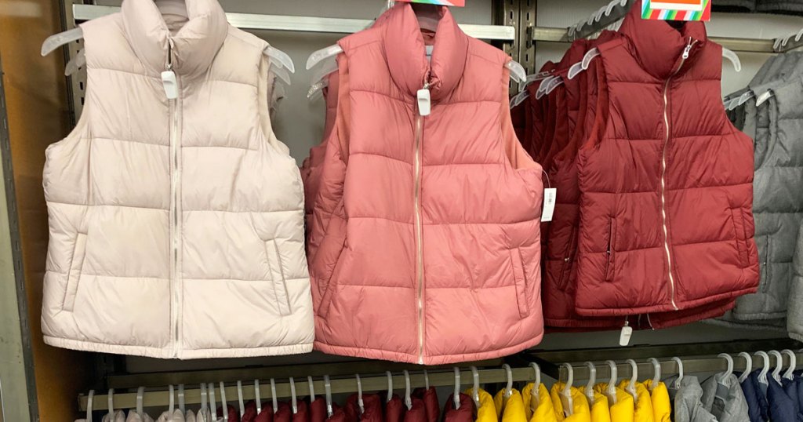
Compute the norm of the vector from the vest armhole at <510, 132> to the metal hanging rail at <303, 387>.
About 0.70 m, straight-line.
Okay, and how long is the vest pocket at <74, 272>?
It measures roughly 0.14 m.
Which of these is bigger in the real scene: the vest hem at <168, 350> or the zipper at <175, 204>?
Probably the zipper.
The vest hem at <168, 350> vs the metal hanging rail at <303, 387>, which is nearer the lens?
The vest hem is closest.
